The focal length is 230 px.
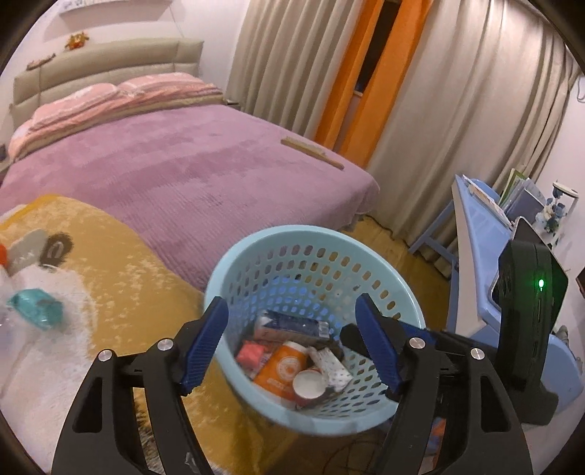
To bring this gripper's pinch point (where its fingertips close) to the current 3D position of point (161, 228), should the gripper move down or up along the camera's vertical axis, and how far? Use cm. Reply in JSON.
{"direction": "up", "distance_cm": 6.4}

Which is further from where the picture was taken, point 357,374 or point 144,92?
point 144,92

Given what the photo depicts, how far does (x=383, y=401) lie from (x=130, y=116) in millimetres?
1680

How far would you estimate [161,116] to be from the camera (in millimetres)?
1058

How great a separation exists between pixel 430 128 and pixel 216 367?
1.666 metres

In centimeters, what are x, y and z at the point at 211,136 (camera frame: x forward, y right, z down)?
(92.3, -37.9, -49.1)

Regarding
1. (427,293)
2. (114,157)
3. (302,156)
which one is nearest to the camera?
(114,157)

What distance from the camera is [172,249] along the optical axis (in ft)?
1.397

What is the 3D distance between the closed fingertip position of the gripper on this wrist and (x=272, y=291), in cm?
24.7

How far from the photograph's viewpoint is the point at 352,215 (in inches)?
43.56

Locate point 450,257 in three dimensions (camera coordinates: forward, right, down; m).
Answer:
(1.441, 1.242, 0.123)

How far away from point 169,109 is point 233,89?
1.170m

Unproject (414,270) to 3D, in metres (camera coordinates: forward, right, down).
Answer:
(1.494, 0.911, 0.216)

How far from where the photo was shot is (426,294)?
134.0 centimetres

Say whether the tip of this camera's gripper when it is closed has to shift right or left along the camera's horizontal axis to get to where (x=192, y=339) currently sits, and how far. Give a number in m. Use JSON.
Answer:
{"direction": "left", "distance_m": 0.041}

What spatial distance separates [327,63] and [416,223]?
58.09 inches

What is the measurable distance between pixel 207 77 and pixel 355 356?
2.686 meters

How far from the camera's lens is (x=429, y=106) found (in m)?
1.094

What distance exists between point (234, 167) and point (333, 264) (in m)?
0.563

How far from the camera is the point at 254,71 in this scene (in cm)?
172.3

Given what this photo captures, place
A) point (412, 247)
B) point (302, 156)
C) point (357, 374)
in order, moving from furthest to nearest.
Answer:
point (412, 247) → point (302, 156) → point (357, 374)

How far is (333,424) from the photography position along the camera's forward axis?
134 millimetres

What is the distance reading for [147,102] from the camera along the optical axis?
3.404 ft

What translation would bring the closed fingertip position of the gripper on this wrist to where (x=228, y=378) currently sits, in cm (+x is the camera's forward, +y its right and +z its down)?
(1.4, -4.9, 7.0)

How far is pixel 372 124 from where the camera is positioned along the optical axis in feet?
4.661

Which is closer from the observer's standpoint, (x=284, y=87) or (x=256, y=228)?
(x=256, y=228)
